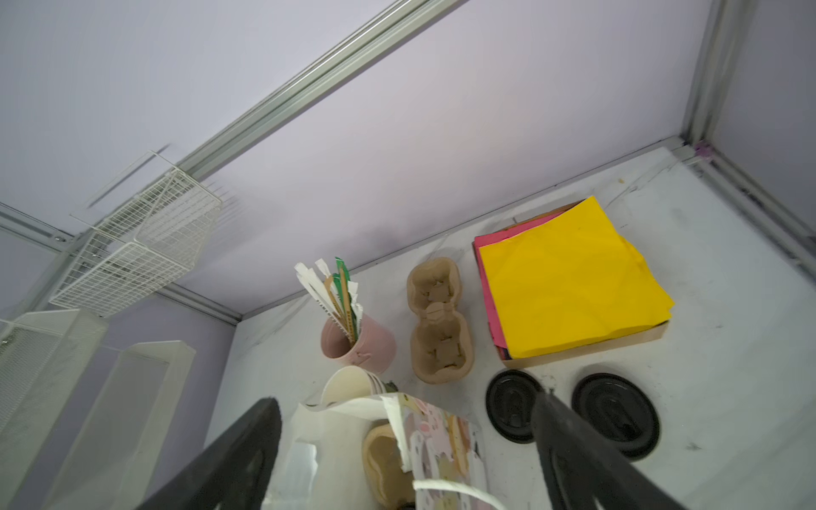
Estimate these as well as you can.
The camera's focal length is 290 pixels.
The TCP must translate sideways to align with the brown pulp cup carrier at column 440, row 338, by 2.8 in right.
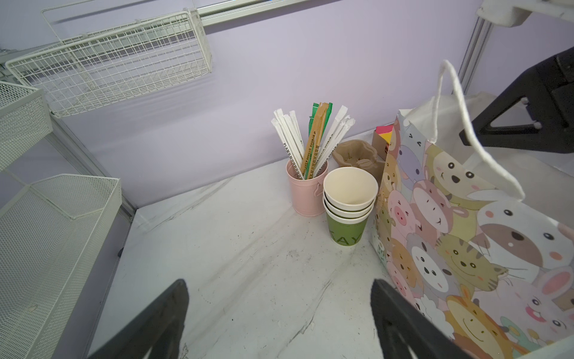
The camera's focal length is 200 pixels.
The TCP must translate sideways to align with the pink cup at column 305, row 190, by 2.3 in right.
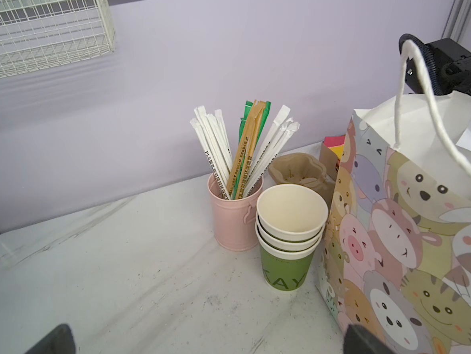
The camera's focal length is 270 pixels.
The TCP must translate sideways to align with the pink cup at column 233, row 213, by 1.6 in right.
